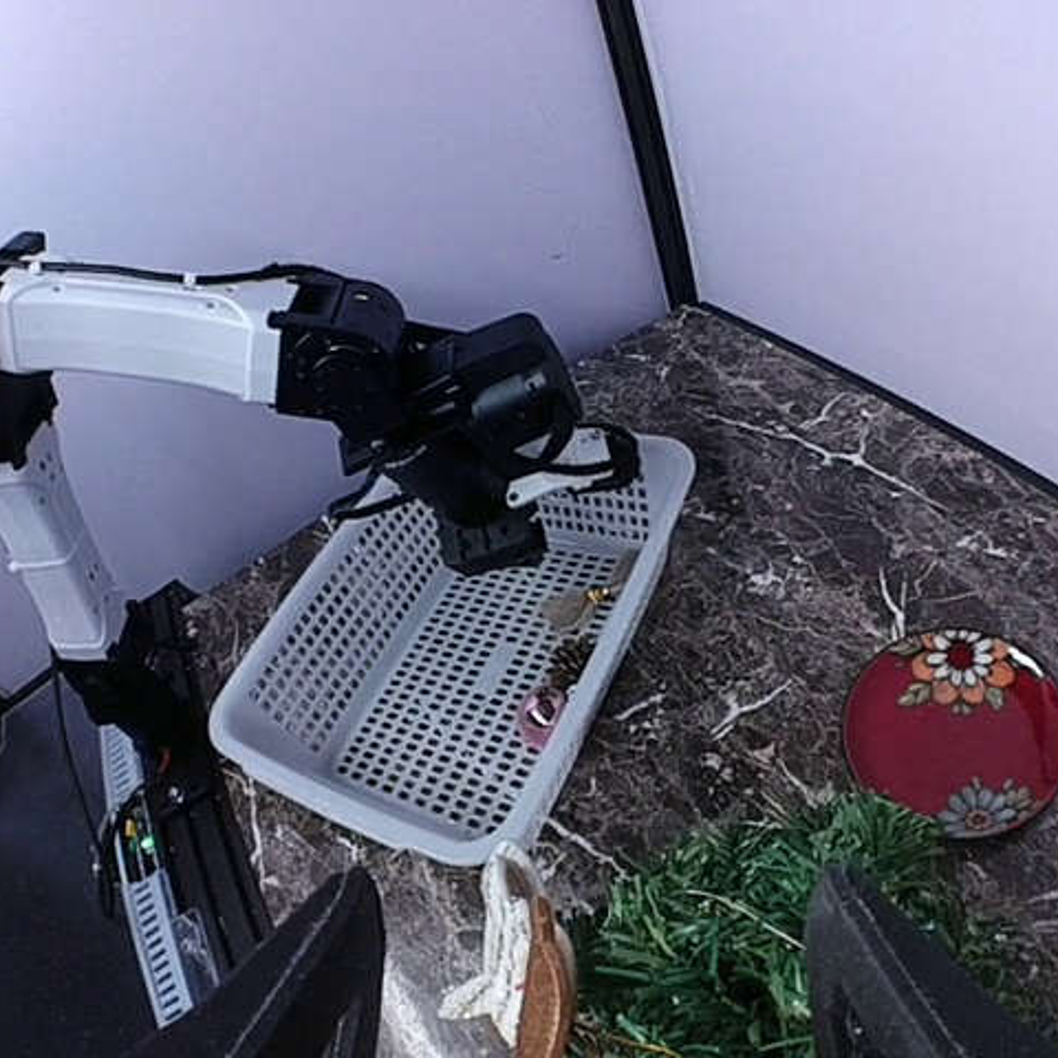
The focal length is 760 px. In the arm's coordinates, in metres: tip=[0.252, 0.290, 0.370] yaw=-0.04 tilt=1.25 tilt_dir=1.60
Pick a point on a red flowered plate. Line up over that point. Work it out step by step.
Red flowered plate: at (957, 726)
Where the gripper would land: (685, 1025)
Gap right in the picture ≈ 0.172 m
Gap up in the picture ≈ 0.203 m
Picture right, in the arm's axes = (cos(yaw), sin(yaw)) = (cos(-0.04), sin(-0.04)) = (0.999, -0.040)
Picture up, in the arm's axes = (-sin(yaw), cos(yaw)) = (0.040, 0.999)
Move = gap right × picture right + gap up × picture up = 0.172 × (0.999, -0.040) + 0.203 × (0.040, 0.999) = (0.180, 0.196) m
Goal = tip + move = (0.252, 0.290) + (0.180, 0.196) = (0.432, 0.486) m
Distance to move = √(0.180² + 0.196²) = 0.266 m
Already lined up (within 0.02 m)? 0.266 ≥ 0.02, so no
